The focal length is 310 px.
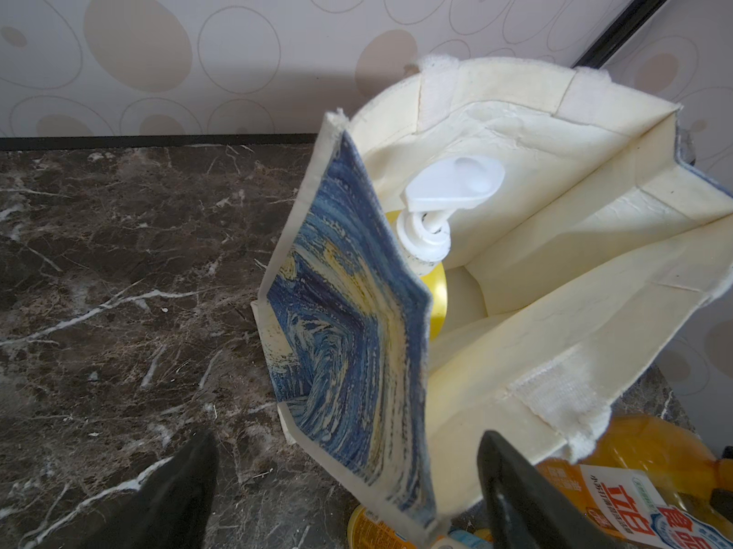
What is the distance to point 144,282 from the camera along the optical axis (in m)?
0.331

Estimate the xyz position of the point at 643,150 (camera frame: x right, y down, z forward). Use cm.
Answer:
(23.3, -9.8, 27.5)

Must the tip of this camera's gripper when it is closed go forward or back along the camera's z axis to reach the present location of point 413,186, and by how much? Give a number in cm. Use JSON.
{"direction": "forward", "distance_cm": 3.0}

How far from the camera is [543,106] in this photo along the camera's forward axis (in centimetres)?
24.4

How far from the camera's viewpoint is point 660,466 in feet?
0.816

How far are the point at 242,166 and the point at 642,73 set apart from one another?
720 millimetres

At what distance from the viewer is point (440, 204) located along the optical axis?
0.130 m

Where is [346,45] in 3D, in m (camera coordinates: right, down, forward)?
(-0.030, -0.305, 0.434)

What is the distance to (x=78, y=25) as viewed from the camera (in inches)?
11.78

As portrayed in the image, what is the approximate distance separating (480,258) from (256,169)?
34.3cm

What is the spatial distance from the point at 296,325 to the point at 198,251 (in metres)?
0.196

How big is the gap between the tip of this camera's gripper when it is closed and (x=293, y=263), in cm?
12.9

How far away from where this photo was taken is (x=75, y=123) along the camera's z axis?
14.70 inches

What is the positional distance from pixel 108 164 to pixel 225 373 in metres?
0.290

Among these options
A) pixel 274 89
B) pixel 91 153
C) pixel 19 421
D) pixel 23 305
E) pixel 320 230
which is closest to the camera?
pixel 320 230

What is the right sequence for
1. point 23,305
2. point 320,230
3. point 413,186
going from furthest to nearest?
point 23,305, point 320,230, point 413,186

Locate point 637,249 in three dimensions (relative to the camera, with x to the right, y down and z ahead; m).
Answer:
(0.229, -0.020, 0.277)

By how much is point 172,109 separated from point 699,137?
2.708 ft

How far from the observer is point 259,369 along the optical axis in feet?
1.114

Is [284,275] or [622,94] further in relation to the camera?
[622,94]

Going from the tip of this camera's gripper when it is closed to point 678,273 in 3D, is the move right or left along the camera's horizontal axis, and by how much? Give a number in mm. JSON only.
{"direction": "right", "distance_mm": 218}

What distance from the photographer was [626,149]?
0.938 feet

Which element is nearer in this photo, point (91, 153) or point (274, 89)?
point (91, 153)

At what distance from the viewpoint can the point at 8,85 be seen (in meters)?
0.315

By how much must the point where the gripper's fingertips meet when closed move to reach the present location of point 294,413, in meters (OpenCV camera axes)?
(-0.067, 0.080, 0.209)

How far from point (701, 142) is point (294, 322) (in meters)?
0.715

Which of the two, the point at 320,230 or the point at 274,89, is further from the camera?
the point at 274,89
